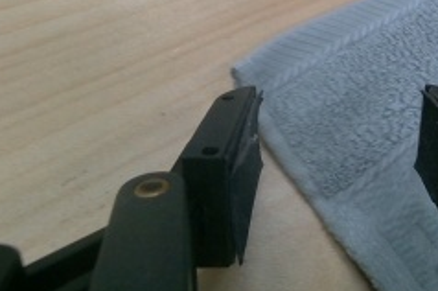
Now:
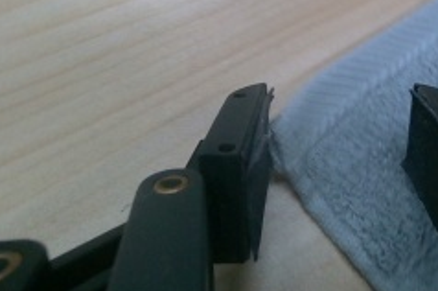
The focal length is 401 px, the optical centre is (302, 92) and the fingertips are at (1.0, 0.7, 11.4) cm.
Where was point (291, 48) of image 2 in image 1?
[243, 39]
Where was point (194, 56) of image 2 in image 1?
[147, 42]
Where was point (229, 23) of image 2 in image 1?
[184, 12]
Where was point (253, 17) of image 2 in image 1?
[208, 8]
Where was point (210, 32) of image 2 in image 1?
[165, 20]
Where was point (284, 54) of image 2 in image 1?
[235, 45]
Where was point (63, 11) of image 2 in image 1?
out of view
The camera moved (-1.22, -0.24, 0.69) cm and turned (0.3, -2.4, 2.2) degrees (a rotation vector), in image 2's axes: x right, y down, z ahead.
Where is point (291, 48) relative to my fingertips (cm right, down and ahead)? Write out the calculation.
Match in image 1: (243, 39)
Lens distortion: small
Corrected for the turn = (243, 39) rotated by (-0.3, 2.4, -2.2) degrees = (258, 43)
Parallax in x = 258 - 291 = -33 px
Pixels from centre = 258 - 302 = -44 px
Depth = (focal length * move right - pixels from centre * move ahead) / parallax = (401 * (-1.22) - (-44) * 0.69) / (-33) = (-489.22 - (-30.36)) / (-33) = -458.86 / (-33) = 13.9 cm
Right of the camera = (x - centre x) * depth / focal length = (291 - 302) * 13.9 / 401 = -0.4 cm
Down from the camera = (y - centre y) * depth / focal length = (48 - 92) * 13.9 / 401 = -1.5 cm
Offset = (right, down, depth) - fingertips = (-0.4, -1.5, 13.9) - (1.0, 0.7, 11.4) = (-1.4, -2.2, 2.5) cm
Between the fingers? no
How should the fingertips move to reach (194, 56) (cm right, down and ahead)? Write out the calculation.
Match in image 1: (147, 42)
Lens distortion: small
Corrected for the turn = (147, 42) rotated by (-0.3, 2.4, -2.2) degrees = (164, 50)
Parallax in x = 164 - 194 = -30 px
Pixels from centre = 164 - 302 = -138 px
Depth = (focal length * move right - pixels from centre * move ahead) / parallax = (401 * (-1.22) - (-138) * 0.69) / (-30) = (-489.22 - (-95.22)) / (-30) = -394 / (-30) = 13.1 cm
Right of the camera = (x - centre x) * depth / focal length = (194 - 302) * 13.1 / 401 = -3.5 cm
Down from the camera = (y - centre y) * depth / focal length = (56 - 92) * 13.1 / 401 = -1.2 cm
Offset = (right, down, depth) - fingertips = (-3.5, -1.2, 13.1) - (1.0, 0.7, 11.4) = (-4.5, -1.9, 1.7) cm
Between the fingers? no
